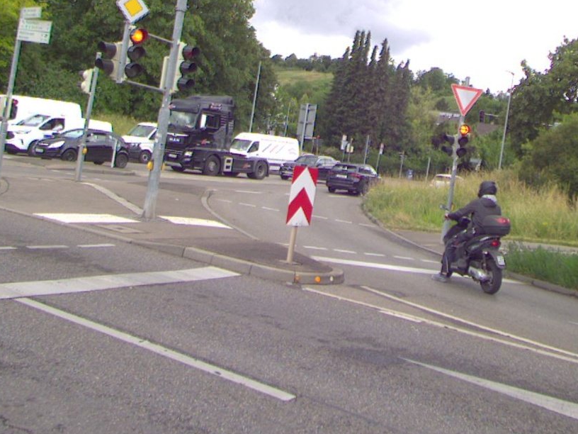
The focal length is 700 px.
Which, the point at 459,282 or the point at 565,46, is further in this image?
the point at 565,46

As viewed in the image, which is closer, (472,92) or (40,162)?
(472,92)

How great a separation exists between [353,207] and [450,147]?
184 feet

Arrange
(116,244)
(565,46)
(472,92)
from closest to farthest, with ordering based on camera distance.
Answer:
(116,244) < (472,92) < (565,46)

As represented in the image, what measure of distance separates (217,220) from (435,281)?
5064mm

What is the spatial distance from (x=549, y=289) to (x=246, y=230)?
19.0ft

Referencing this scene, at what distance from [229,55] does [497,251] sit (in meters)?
54.3

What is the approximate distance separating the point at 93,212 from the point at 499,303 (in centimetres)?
726

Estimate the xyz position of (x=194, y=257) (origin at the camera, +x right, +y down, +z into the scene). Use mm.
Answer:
(-1197, 485, 9241)

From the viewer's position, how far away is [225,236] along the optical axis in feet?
39.2

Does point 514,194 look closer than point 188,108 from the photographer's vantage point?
Yes

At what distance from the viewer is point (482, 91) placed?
56.9 feet

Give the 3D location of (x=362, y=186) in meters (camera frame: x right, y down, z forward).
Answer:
(3.36, -1.36, 31.51)

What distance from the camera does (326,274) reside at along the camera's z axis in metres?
8.78

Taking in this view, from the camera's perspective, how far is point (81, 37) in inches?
2193

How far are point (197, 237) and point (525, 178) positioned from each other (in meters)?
18.5

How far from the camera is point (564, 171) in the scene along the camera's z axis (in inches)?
996

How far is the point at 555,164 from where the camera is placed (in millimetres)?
25922

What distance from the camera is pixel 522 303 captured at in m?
10.0

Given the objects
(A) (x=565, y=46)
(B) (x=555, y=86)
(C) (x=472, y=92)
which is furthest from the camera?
(A) (x=565, y=46)

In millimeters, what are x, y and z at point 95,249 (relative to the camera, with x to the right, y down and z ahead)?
(-2429, 385, 9155)

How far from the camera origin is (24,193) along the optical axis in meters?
14.4

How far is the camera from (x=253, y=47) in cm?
6443
